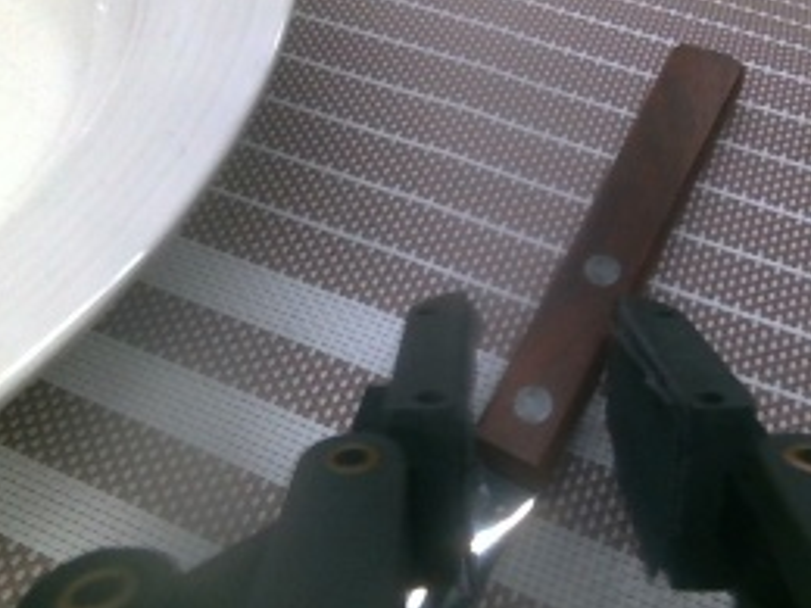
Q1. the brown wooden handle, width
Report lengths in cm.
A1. Approximately 1.3 centimeters.

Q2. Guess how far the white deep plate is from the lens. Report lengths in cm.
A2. The camera is 13.4 centimeters from the white deep plate.

